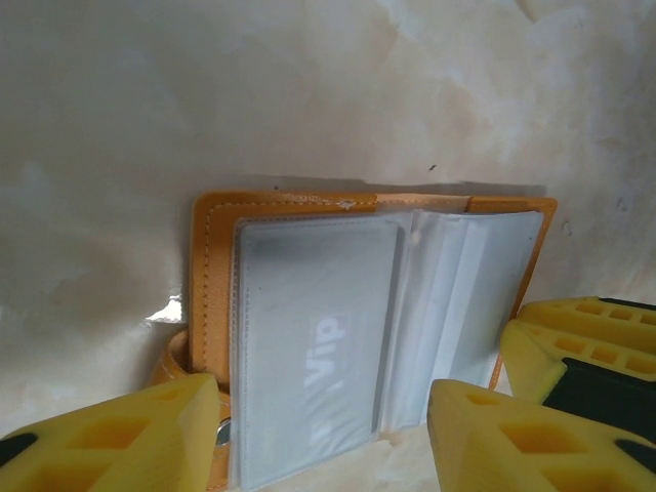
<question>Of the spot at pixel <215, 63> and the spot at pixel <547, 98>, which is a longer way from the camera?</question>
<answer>the spot at pixel <547, 98></answer>
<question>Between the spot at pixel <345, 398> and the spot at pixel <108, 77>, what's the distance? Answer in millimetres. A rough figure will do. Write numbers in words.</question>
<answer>one hundred twenty-two millimetres</answer>
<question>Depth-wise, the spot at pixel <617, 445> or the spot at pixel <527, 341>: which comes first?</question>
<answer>the spot at pixel <617, 445></answer>
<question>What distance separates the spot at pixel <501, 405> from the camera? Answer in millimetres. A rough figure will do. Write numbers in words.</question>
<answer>seventy-five millimetres</answer>
